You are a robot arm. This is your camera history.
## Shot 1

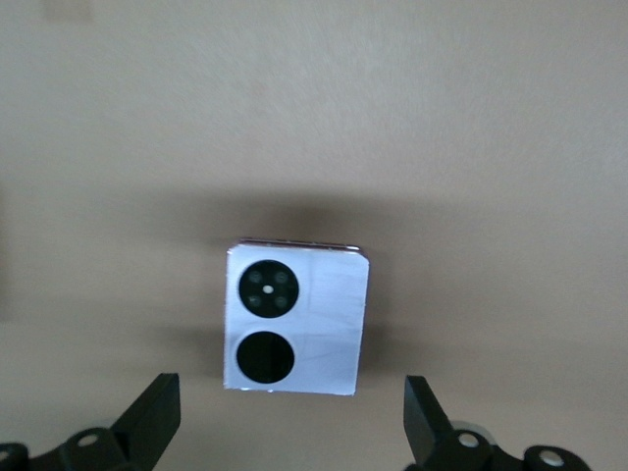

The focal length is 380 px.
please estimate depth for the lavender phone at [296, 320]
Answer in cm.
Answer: 19.3
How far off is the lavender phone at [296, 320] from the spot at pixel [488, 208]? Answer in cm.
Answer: 11.8
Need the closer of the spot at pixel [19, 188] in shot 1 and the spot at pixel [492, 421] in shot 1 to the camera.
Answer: spot at pixel [19, 188] in shot 1
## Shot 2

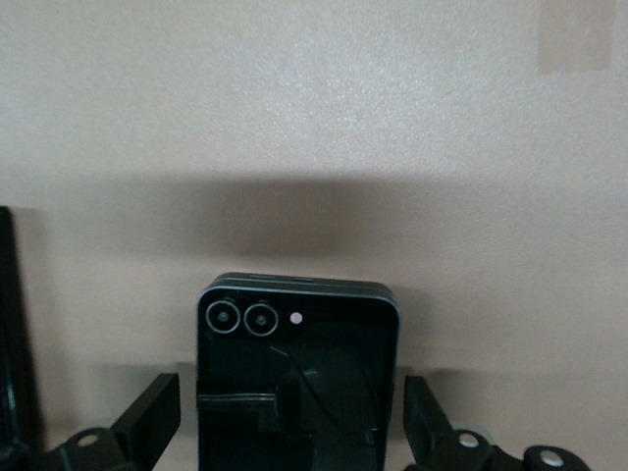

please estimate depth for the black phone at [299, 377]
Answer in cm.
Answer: 13.6
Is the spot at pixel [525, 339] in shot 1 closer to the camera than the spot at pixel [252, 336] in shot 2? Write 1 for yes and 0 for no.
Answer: 0
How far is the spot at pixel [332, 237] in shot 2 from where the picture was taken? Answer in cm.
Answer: 13.8
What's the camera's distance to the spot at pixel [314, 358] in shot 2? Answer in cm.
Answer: 13.4
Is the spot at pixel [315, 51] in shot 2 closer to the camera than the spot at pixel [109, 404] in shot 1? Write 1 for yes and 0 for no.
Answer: 1
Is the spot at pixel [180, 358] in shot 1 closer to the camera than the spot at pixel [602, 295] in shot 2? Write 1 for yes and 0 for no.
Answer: 0
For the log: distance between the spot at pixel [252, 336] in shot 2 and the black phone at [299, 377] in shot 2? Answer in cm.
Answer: 2.3
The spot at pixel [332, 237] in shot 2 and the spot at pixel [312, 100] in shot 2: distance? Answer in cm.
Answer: 4.8
